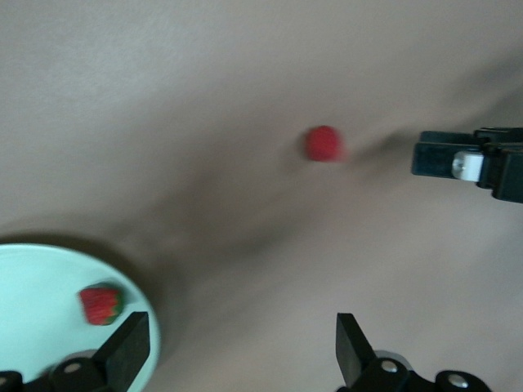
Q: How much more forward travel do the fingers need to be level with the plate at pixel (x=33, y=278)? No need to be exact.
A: About 4 inches.
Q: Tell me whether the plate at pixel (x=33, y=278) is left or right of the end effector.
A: Easy: left.
